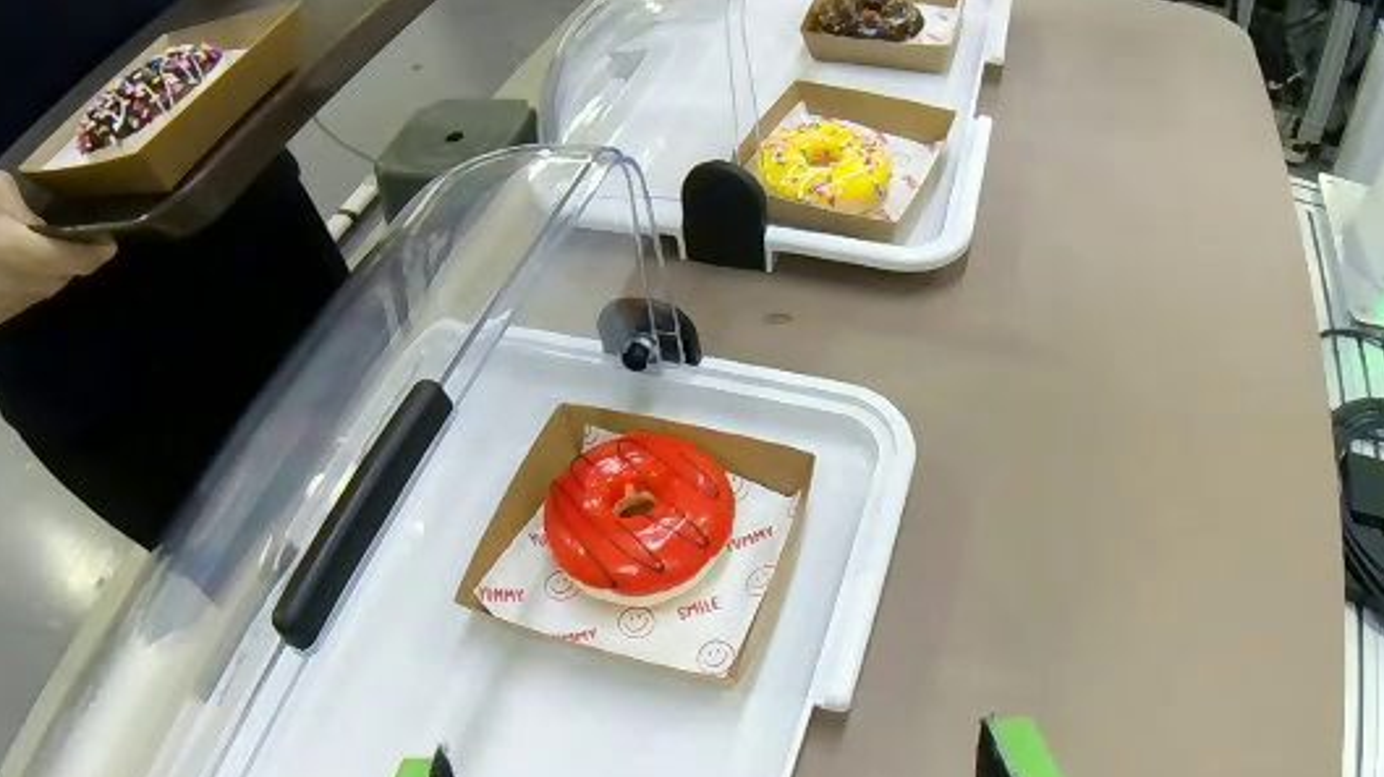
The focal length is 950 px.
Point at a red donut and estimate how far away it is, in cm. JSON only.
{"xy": [639, 514], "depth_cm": 45.5}
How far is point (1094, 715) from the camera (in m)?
0.407
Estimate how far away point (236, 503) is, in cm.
31.0
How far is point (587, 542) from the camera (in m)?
0.444
